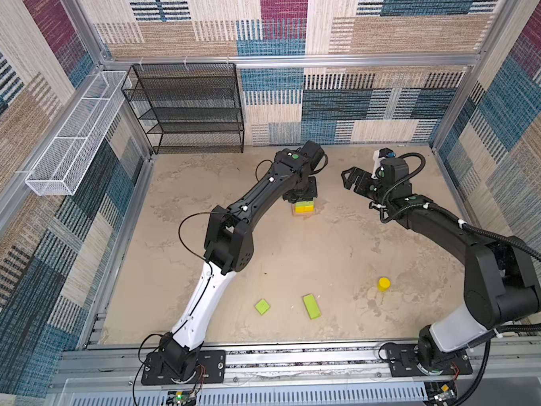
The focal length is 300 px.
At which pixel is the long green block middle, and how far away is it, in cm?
(312, 306), 83.5 cm
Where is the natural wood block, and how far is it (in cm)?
(295, 213), 102.3 cm
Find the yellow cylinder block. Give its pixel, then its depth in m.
(384, 283), 0.859 m
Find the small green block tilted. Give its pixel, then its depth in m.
(262, 306), 0.834 m
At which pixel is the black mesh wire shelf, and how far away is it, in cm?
(185, 107), 112.0 cm
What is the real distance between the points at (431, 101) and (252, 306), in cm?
94.4
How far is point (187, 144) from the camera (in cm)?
124.8
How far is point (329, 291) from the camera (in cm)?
87.0
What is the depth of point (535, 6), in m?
0.771
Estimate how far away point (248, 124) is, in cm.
118.7
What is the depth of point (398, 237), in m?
0.975
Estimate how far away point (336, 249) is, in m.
0.951
